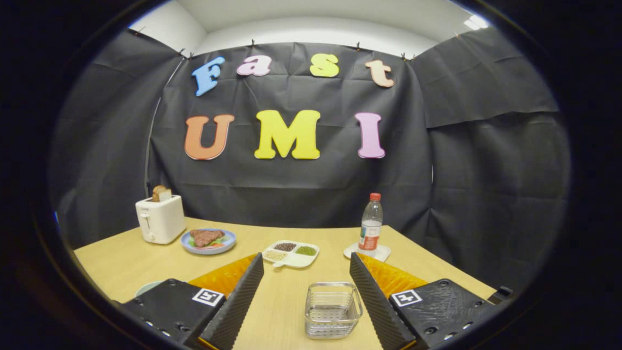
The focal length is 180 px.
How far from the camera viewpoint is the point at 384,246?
531 mm

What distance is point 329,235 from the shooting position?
670 millimetres

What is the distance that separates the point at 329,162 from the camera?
93.9cm

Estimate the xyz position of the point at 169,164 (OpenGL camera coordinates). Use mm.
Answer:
(-860, 76, -808)

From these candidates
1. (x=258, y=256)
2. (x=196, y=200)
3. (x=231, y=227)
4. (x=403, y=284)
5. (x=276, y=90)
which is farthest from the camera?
(x=276, y=90)

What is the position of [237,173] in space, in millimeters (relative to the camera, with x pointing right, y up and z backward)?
(-397, 8, -900)

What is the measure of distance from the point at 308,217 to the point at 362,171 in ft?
1.338

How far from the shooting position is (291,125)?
3.090 feet

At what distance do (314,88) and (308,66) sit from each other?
0.230m

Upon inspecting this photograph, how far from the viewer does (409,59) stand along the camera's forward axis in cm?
102.3

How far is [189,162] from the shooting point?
2.821ft

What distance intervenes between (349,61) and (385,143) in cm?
75.7

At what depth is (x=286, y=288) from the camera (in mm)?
319

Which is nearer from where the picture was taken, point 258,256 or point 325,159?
point 258,256

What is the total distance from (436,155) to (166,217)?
140.3cm

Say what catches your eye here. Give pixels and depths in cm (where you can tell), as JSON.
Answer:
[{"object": "toaster", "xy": [160, 217]}, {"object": "bench", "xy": [286, 327]}, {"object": "divided dish", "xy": [291, 253], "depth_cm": 48.2}, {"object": "wire holder", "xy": [333, 309]}, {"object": "food plate", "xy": [208, 241], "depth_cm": 48.3}, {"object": "bottle", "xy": [371, 222], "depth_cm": 46.7}]

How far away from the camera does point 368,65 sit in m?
1.000

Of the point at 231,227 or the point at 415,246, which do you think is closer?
the point at 415,246
